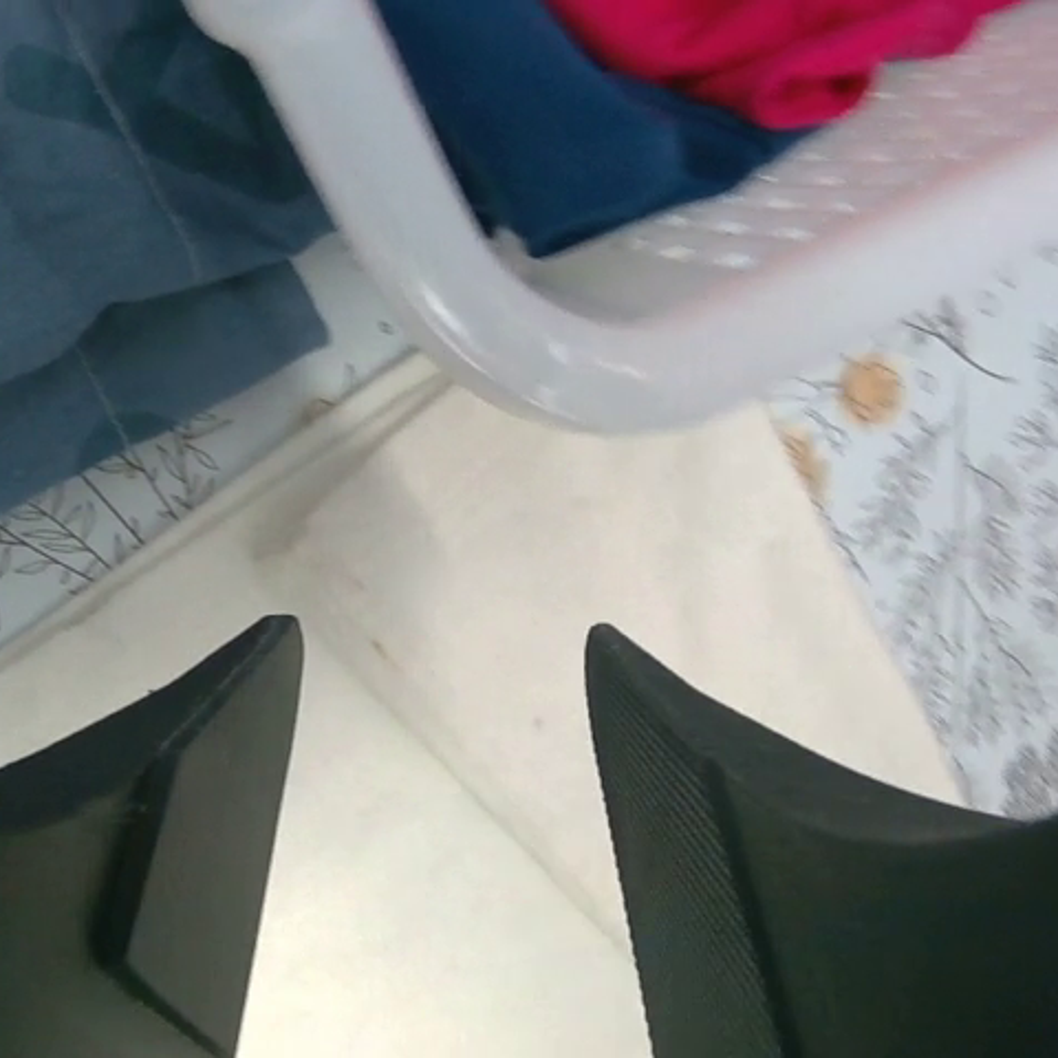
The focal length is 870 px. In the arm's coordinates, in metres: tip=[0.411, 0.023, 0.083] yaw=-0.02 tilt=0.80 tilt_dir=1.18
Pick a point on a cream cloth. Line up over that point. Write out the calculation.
Cream cloth: pixel (457, 567)
Going straight down, the gripper lands at: (346, 574)
Gap right in the picture ≈ 0.028 m
Gap up in the picture ≈ 0.001 m
Picture right, in the arm's axes = (cos(yaw), sin(yaw)) = (cos(-0.02), sin(-0.02)) = (1.000, -0.020)
Picture up, in the arm's axes = (-sin(yaw), cos(yaw)) = (0.020, 1.000)
Move = gap right × picture right + gap up × picture up = 0.028 × (1.000, -0.020) + 0.001 × (0.020, 1.000) = (0.028, 0.000) m
Target = tip + move = (0.411, 0.023) + (0.028, 0.000) = (0.439, 0.023) m
Distance to move = √(0.028² + 0.000²) = 0.028 m
Already lined up (within 0.02 m)? 0.028 ≥ 0.02, so no
